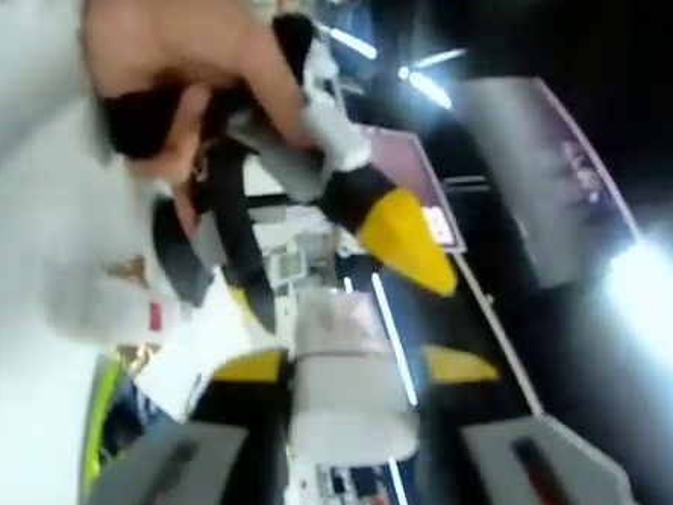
From this vantage point, how far off is the tube at (347, 401)? Answer in millimetres. -> It's roughly 85 mm from the lens.
From this vantage point, how far off is the red label at (155, 316)? Answer in millimetres. -> It's roughly 139 mm from the lens.
From this vantage point, how far off is pixel (284, 232)? Answer in millimetres. -> It's roughly 3841 mm from the lens.
From this vantage point, how far off is pixel (317, 106)? Answer in millimetres. -> It's roughly 128 mm from the lens.
